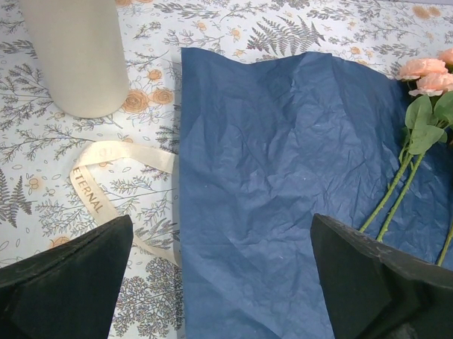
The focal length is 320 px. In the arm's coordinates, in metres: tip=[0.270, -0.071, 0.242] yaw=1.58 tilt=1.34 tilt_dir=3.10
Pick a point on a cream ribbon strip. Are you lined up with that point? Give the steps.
Cream ribbon strip: pixel (108, 150)
Where the gripper would land if lowered straight down: (182, 286)
Offset right in the image ≈ -0.097 m
Offset up in the image ≈ 0.153 m
Image right, in the arm's axes = (cos(yaw), sin(yaw)) = (cos(1.58), sin(1.58)) = (-0.009, 1.000)
Image up, in the arm's axes = (-sin(yaw), cos(yaw)) = (-1.000, -0.009)
Move = offset right × image right + offset up × image up = -0.097 × (-0.009, 1.000) + 0.153 × (-1.000, -0.009) = (-0.152, -0.098) m
New position = tip + move = (0.270, -0.071) + (-0.152, -0.098) = (0.118, -0.169) m
Distance to move = √((-0.152)² + (-0.098)²) = 0.181 m
Lined up (within 0.02 m)? 0.181 ≥ 0.02, so no
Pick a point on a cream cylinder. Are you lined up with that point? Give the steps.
Cream cylinder: pixel (73, 27)
Where the gripper would land if lowered straight down: (182, 286)
Offset right in the image ≈ -0.124 m
Offset up in the image ≈ 0.208 m
Image right, in the arm's axes = (cos(yaw), sin(yaw)) = (cos(1.58), sin(1.58)) = (-0.009, 1.000)
Image up, in the arm's axes = (-sin(yaw), cos(yaw)) = (-1.000, -0.009)
Move = offset right × image right + offset up × image up = -0.124 × (-0.009, 1.000) + 0.208 × (-1.000, -0.009) = (-0.207, -0.126) m
New position = tip + move = (0.270, -0.071) + (-0.207, -0.126) = (0.063, -0.197) m
Distance to move = √((-0.207)² + (-0.126)²) = 0.242 m
Lined up (within 0.02 m)? 0.242 ≥ 0.02, so no
